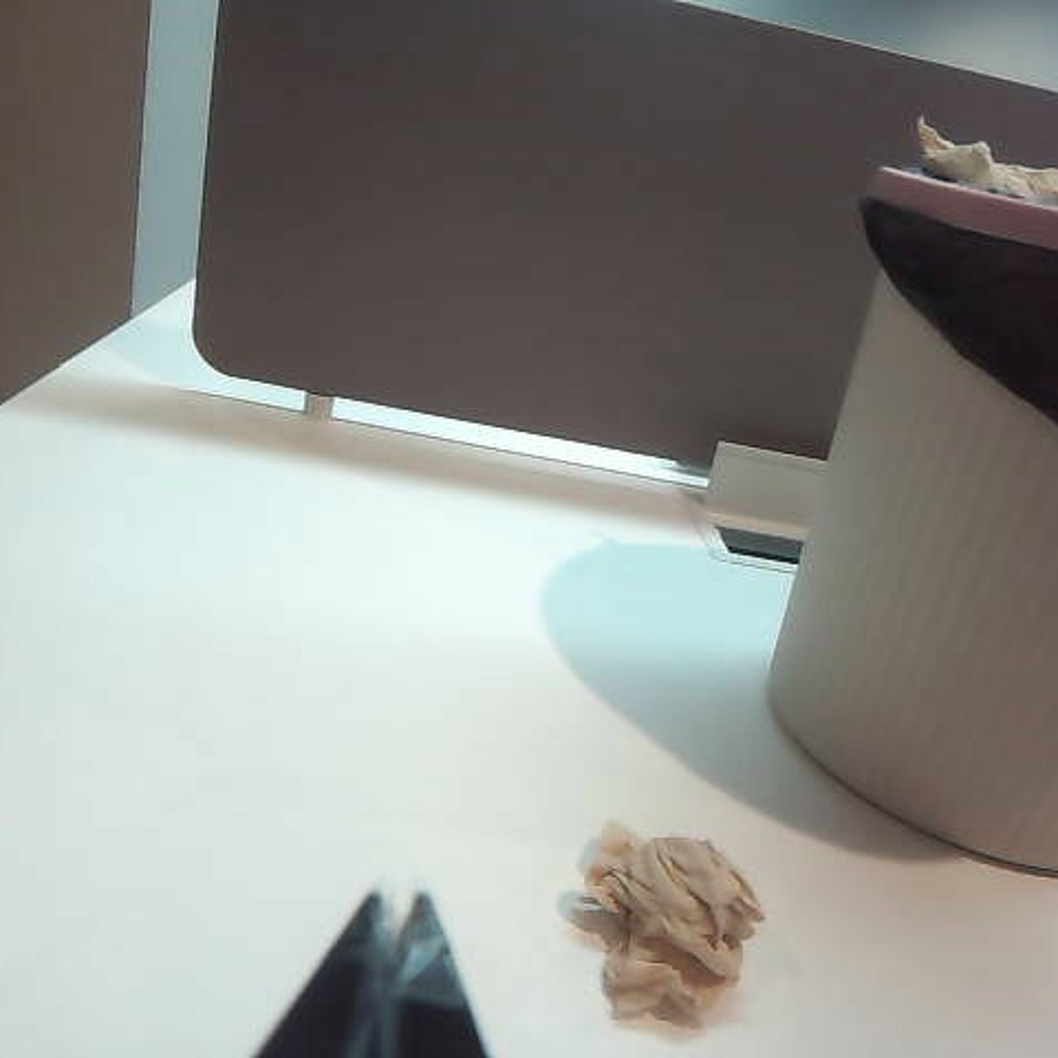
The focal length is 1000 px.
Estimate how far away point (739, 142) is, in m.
0.717
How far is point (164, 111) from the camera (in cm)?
180.2
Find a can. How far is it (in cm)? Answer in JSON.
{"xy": [988, 571], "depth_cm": 39.6}
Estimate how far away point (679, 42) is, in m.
0.690
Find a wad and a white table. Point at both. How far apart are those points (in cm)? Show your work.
Wad: pixel (666, 922), depth ≈ 32.9 cm
White table: pixel (106, 728), depth ≈ 40.0 cm
Offset across the image ≈ 21.7 cm
Depth offset = 40.0 − 32.9 = 7.1 cm
Total distance = √(offset across the image² + depth offset²) = √(21.7² + 7.1²) = 22.8 cm
